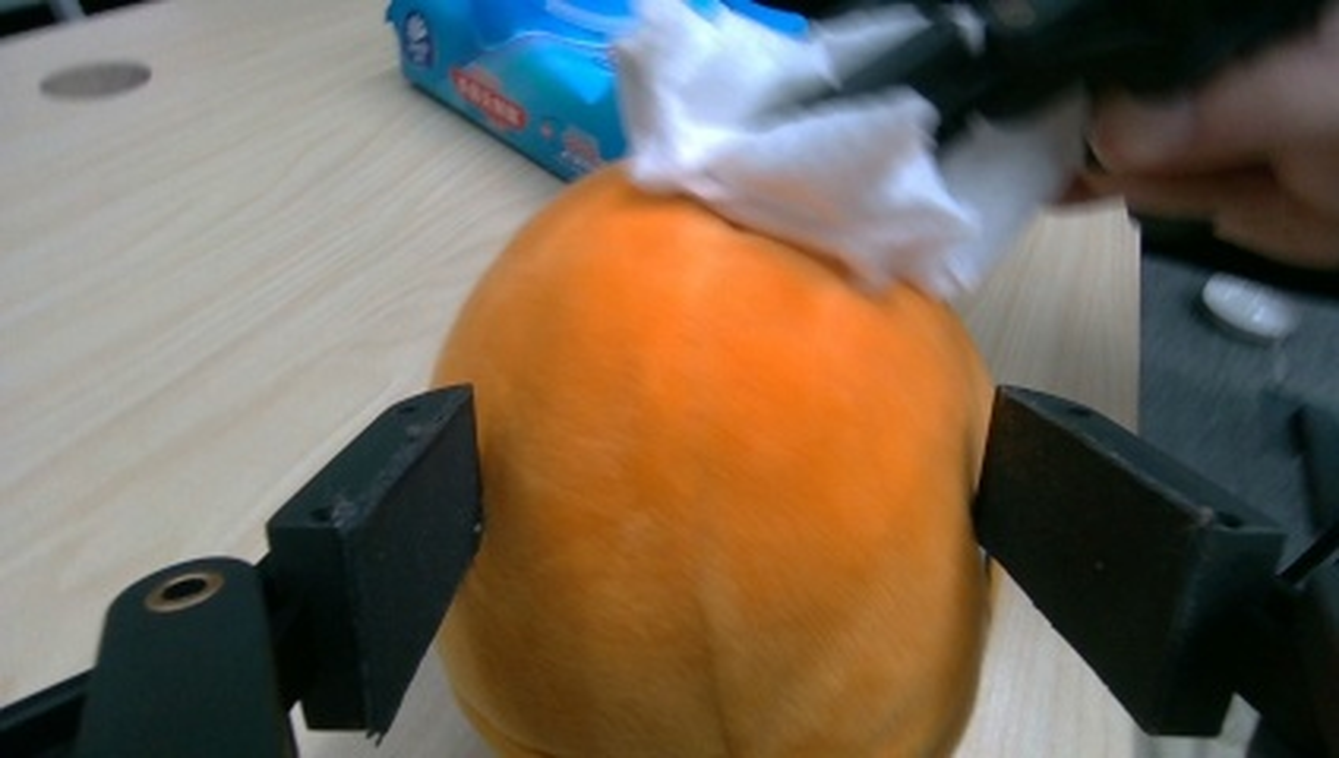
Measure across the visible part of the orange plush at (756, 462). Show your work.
Physical size ≈ 6.8 cm
Edges: (484, 462), (977, 462)
Apparent size = 977 - 484 = 493 px
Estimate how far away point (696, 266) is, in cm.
9.9
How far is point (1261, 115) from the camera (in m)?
0.123
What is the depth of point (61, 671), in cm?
15.7
